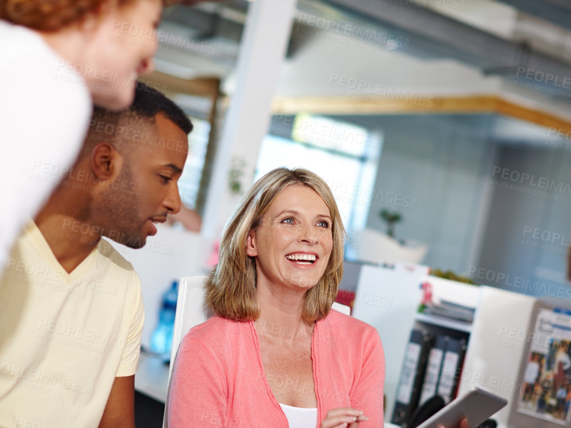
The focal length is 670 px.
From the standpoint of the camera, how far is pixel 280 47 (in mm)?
4748

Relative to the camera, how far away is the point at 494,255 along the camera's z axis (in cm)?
919

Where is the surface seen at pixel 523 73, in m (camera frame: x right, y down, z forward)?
(2.55, -1.50, 7.18)

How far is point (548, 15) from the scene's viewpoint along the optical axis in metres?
5.64

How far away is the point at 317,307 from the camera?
76.1 inches

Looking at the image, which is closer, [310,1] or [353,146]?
[310,1]

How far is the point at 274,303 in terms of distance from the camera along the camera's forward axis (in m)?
1.91

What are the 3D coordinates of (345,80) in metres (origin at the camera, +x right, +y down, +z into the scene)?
(0.80, -1.76, 8.96)

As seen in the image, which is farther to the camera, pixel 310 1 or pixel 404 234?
pixel 404 234

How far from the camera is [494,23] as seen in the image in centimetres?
740

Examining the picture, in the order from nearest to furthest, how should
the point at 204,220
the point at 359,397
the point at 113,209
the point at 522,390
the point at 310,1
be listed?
1. the point at 113,209
2. the point at 359,397
3. the point at 522,390
4. the point at 204,220
5. the point at 310,1

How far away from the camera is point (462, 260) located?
8860 mm

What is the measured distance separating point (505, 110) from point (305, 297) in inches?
259

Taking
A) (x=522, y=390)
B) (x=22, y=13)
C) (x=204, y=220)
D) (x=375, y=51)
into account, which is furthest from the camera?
(x=375, y=51)

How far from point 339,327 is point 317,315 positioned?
9 centimetres

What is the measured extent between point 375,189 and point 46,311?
8.17 metres

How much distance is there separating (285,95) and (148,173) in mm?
8556

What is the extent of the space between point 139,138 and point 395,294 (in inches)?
70.4

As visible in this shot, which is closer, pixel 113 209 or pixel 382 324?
pixel 113 209

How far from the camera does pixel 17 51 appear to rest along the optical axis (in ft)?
2.18

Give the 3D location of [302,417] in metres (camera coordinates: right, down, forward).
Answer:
(0.04, 0.53, 1.72)

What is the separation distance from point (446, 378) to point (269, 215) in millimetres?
1184

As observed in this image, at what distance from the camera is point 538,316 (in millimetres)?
2533
